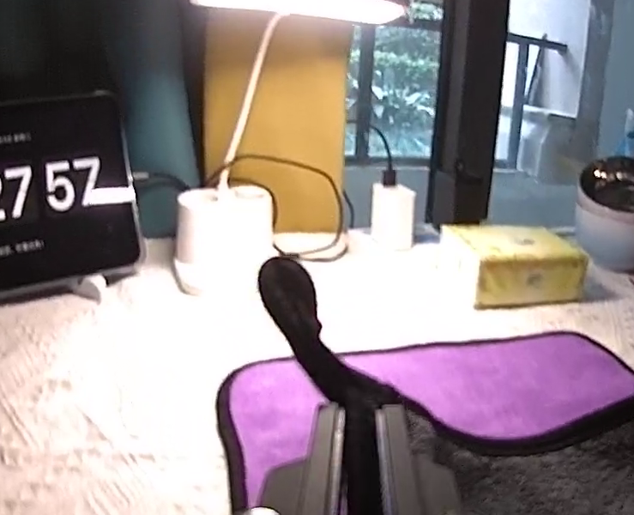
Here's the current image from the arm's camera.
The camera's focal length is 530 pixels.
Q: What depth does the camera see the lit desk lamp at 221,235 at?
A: It's 49.0cm away.
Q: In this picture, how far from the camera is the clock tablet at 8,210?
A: 41.7cm from the camera.
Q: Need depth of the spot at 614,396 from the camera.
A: Around 31.8cm.
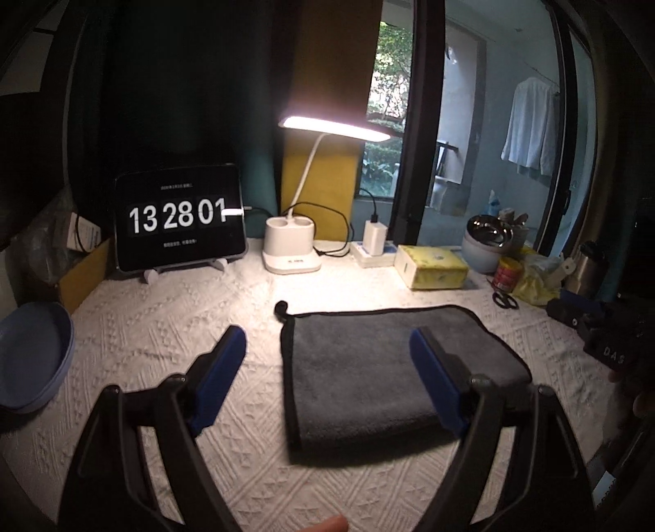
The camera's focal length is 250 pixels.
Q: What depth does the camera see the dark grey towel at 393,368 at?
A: It's 25.9cm away.
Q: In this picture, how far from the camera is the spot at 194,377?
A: 7.2cm from the camera.
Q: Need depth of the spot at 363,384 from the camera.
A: Around 23.7cm.
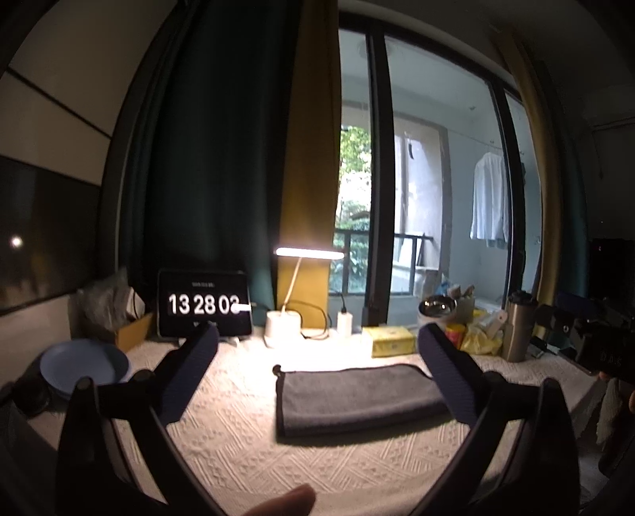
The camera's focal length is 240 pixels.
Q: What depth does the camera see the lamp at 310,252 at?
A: It's 51.3cm away.
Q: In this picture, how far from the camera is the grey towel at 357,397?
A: 36.6cm from the camera.
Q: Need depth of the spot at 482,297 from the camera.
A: Around 222.7cm.
